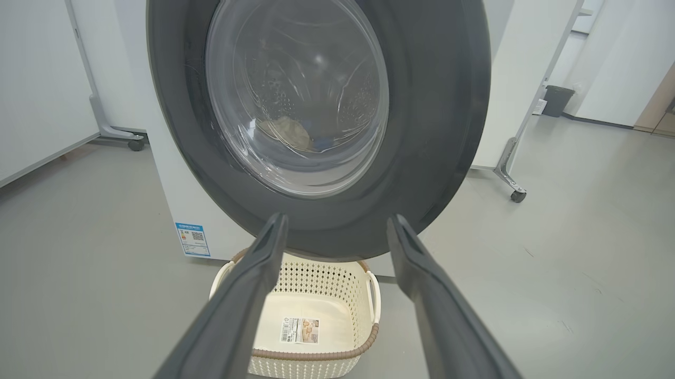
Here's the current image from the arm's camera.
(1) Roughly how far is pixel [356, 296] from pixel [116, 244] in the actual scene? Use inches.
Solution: Approximately 27 in.
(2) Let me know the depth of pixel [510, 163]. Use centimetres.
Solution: Estimated at 129 cm.
